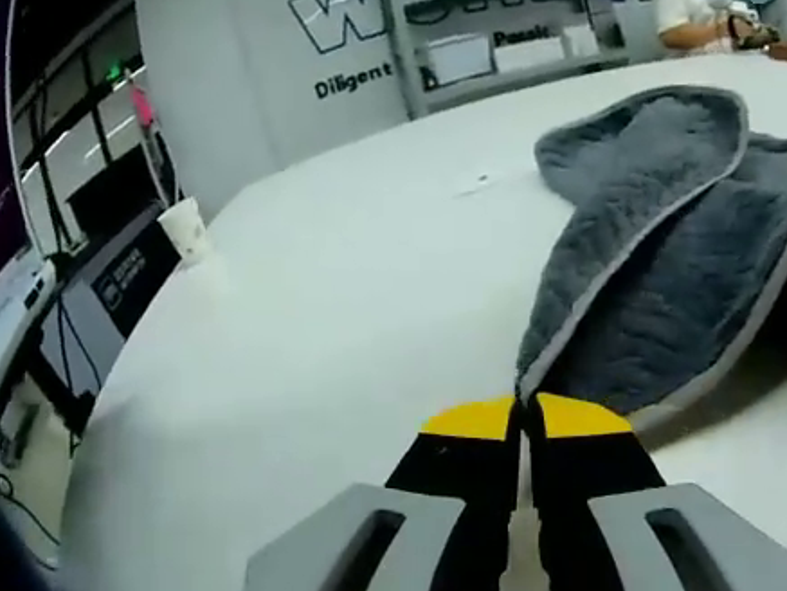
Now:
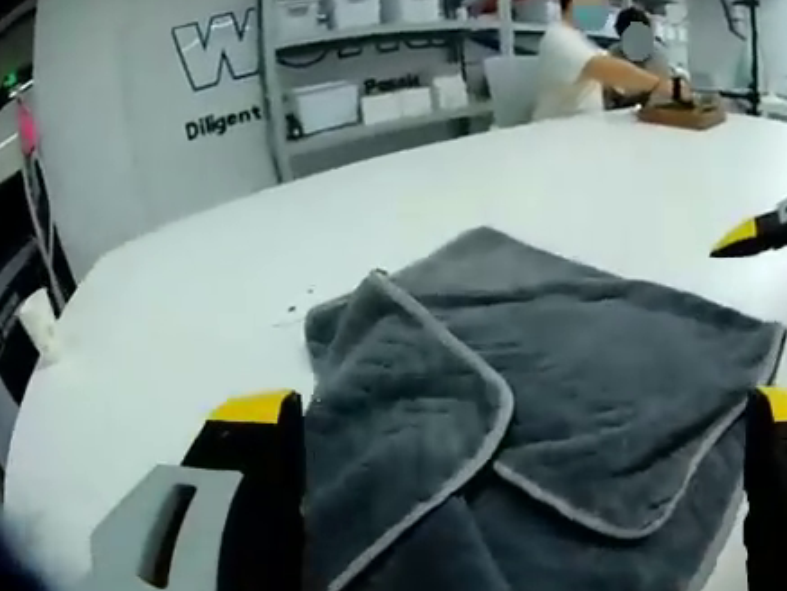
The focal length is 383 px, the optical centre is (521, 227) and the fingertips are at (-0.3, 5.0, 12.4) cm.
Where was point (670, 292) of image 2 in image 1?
out of view
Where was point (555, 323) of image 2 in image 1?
[748, 163]
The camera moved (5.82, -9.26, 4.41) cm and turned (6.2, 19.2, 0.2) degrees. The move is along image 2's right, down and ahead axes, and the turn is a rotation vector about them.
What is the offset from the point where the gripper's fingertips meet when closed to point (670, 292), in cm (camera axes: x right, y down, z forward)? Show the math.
In image 1: out of view, so can't triangulate
Depth by eye ≈ 31.1 cm
Right of the camera ≈ 12.9 cm
Down from the camera ≈ 5.7 cm
Offset = (right, down, depth) − fingertips = (12.9, 5.7, 31.1) − (-0.3, 5.0, 12.4) = (13.2, 0.7, 18.7) cm
Would the fingertips close on that exact spot? no
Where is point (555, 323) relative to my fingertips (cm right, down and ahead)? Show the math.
In image 1: (748, 163)
Lens distortion: too large to triangulate
Depth by eye ≈ 29.1 cm
Right of the camera ≈ 2.6 cm
Down from the camera ≈ 7.5 cm
Offset = (right, down, depth) − fingertips = (2.6, 7.5, 29.1) − (-0.3, 5.0, 12.4) = (2.9, 2.5, 16.7) cm
Would the fingertips close on that exact spot? no
